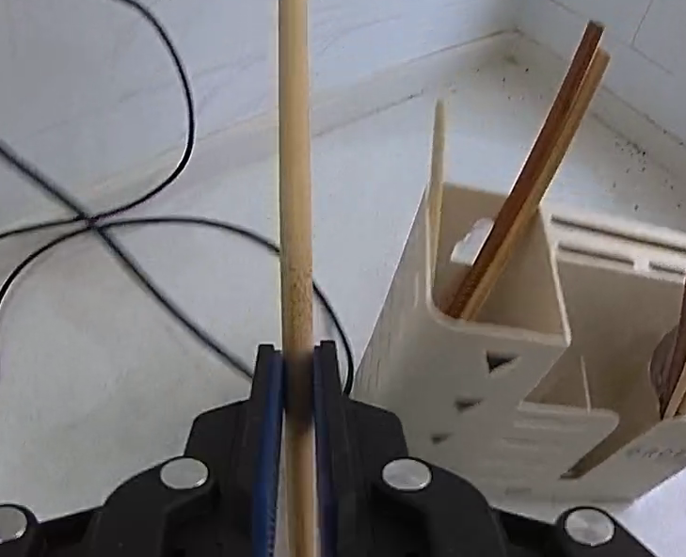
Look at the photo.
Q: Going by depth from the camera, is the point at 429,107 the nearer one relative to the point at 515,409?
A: No
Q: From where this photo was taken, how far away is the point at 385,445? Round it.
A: 9 centimetres from the camera.
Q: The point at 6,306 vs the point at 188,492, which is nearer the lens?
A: Going with the point at 188,492.
